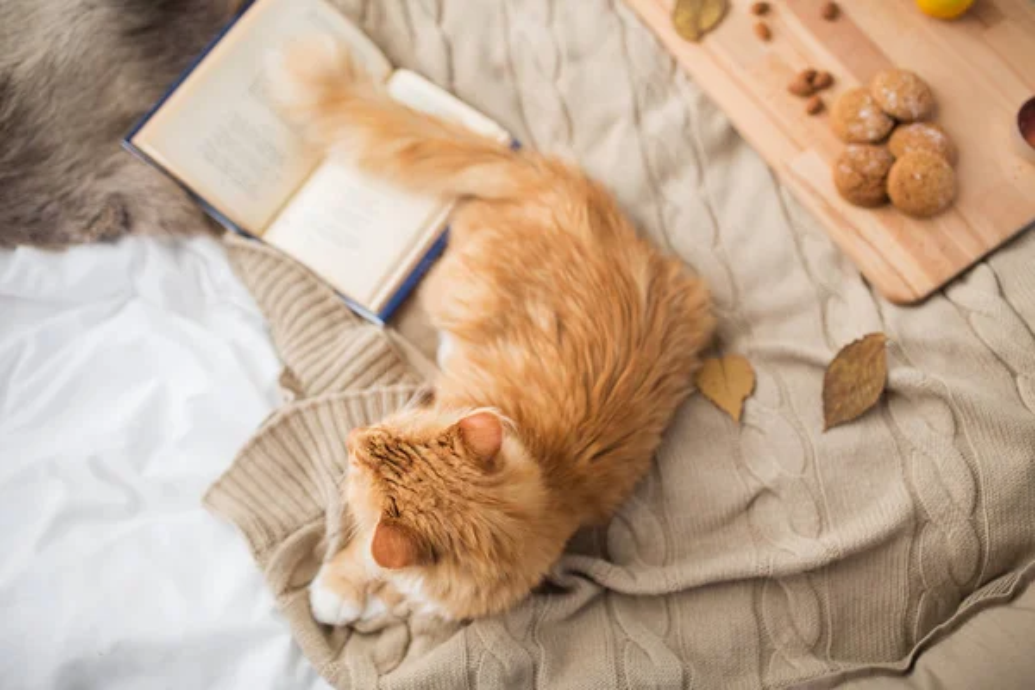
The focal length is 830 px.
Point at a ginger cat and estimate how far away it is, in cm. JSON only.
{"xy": [506, 363], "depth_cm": 65.5}
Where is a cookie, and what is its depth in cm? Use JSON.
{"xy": [922, 183], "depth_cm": 66.6}
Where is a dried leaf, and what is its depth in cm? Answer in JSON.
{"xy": [854, 380], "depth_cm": 66.0}
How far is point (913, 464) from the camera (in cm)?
62.8
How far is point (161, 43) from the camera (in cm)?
77.8
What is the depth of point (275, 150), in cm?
77.1
